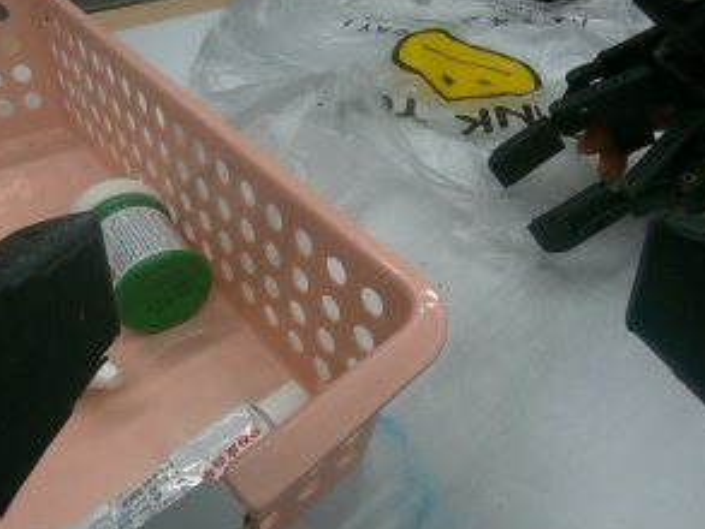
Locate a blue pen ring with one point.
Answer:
(410, 484)

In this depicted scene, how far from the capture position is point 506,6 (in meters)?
0.488

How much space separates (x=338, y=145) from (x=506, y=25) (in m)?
0.236

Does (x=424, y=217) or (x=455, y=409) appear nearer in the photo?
(x=455, y=409)

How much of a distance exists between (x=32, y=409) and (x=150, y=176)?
18.8cm

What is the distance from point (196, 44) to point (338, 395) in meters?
0.384

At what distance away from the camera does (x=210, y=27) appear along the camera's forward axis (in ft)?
1.342

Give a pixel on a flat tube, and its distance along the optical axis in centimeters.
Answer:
(186, 472), 15.7 centimeters

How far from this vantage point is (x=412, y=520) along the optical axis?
0.171 meters

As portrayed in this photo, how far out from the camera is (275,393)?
0.180m

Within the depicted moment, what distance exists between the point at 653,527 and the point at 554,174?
0.204 meters

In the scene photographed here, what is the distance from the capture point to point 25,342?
0.063 m

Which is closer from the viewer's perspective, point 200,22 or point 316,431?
point 316,431

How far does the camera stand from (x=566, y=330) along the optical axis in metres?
0.234

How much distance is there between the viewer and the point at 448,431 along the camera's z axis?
7.67 inches

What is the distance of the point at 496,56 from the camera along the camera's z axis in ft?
1.395

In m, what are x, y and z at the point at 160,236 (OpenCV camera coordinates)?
(-0.074, -0.011, 0.200)

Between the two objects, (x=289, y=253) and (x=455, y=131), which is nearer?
(x=289, y=253)

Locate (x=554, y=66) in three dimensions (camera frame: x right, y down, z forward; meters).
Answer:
(0.166, -0.163, 0.428)
